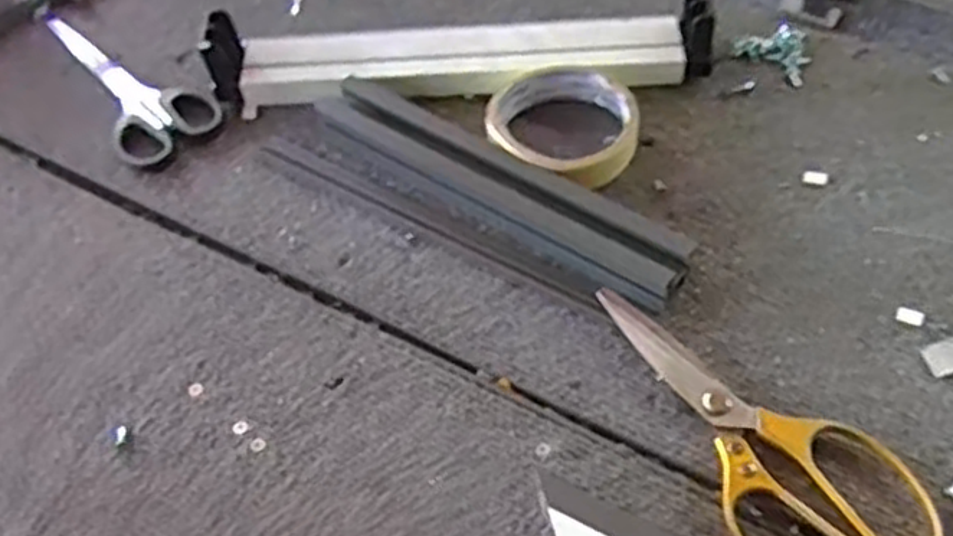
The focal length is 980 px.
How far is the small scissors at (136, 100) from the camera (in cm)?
61.6
